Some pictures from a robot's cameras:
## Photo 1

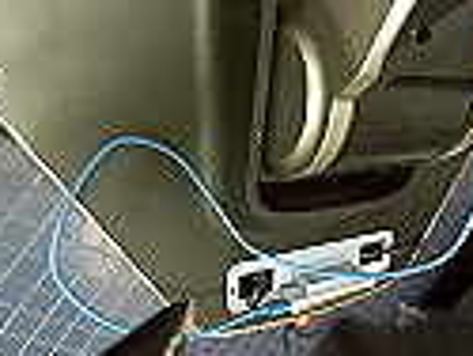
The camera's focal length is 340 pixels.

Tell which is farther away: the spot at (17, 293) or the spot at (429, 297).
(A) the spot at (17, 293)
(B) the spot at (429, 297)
B
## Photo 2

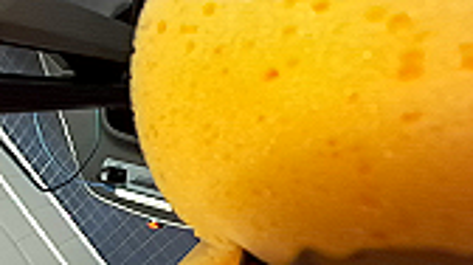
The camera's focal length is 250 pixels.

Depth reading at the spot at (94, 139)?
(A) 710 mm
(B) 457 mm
B
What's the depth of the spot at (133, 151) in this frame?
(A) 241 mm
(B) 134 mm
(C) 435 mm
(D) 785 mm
C
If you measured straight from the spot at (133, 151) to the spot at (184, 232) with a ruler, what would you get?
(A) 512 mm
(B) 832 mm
A
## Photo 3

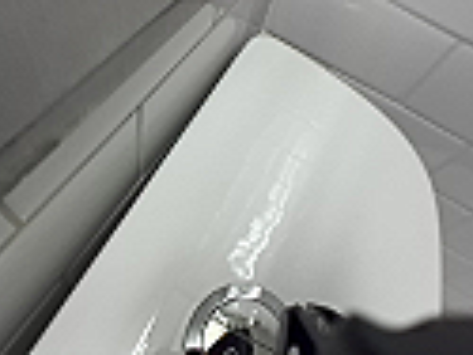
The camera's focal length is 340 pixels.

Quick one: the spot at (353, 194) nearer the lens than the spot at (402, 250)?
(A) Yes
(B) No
B
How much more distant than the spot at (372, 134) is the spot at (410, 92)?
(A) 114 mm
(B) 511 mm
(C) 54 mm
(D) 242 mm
C
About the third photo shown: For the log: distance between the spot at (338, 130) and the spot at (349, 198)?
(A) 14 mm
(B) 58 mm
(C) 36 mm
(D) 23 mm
B
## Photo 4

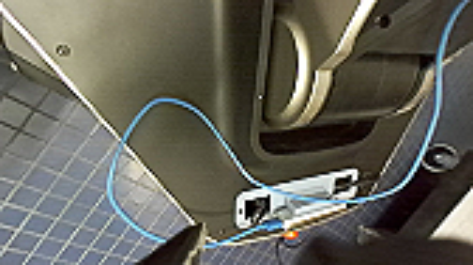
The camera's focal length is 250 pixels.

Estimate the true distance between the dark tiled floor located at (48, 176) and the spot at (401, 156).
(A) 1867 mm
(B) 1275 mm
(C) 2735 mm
B
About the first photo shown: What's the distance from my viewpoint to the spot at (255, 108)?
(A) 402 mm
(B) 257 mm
B
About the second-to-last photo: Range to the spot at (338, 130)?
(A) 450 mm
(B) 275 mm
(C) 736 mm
B
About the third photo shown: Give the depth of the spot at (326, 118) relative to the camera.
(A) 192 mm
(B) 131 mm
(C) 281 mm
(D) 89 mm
C
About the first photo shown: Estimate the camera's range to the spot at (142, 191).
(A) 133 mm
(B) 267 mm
B
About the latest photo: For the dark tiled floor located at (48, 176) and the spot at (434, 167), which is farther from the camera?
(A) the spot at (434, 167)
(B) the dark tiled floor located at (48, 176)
A
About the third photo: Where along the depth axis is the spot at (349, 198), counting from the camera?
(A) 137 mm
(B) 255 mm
B
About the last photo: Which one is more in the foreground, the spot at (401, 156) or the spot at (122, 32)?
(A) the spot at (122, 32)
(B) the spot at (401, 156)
A
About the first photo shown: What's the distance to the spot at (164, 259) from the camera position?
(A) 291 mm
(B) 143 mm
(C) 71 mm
A
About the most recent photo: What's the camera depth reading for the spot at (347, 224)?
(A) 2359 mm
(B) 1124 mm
B
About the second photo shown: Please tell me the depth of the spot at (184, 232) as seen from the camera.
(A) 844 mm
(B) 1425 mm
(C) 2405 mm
A
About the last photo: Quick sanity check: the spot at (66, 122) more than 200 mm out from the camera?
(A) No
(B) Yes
B
